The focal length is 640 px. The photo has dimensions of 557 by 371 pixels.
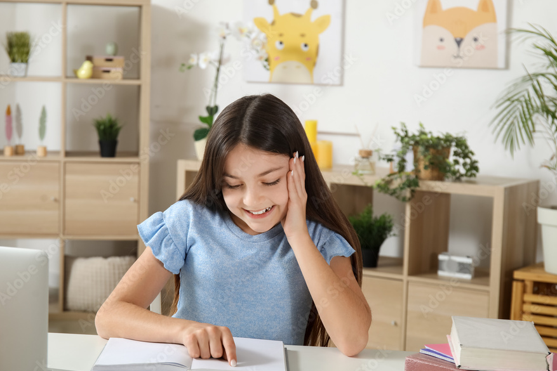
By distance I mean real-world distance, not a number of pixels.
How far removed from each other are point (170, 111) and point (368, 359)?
2.49m

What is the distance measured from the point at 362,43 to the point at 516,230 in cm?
113

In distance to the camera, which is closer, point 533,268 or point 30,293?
point 30,293

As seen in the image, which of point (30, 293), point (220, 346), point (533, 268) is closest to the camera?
point (30, 293)

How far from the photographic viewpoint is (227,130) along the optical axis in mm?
1383

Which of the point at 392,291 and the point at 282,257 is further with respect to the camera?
the point at 392,291

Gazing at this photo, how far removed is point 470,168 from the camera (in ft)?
8.32

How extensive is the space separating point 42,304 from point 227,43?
8.52 ft

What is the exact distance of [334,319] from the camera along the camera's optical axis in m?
1.31

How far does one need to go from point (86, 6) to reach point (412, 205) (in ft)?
6.83

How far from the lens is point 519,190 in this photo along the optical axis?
256 cm

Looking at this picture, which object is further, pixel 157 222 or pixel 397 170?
pixel 397 170

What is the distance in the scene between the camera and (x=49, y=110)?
3554 millimetres

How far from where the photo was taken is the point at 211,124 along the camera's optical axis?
3173 millimetres

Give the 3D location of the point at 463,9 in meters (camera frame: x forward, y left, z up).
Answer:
(2.80, -0.81, 0.77)

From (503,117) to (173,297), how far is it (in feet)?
5.77

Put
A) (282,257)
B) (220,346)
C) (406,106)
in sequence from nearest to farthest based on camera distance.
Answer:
1. (220,346)
2. (282,257)
3. (406,106)

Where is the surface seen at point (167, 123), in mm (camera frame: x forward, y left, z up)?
(3528, 613, 343)

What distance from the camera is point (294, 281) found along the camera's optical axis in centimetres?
149

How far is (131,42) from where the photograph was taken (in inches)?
138

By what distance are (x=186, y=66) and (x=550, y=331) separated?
2155mm

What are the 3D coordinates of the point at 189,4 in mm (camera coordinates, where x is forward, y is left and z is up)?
(3422, 475, 969)

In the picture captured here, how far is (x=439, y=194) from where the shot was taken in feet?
9.00
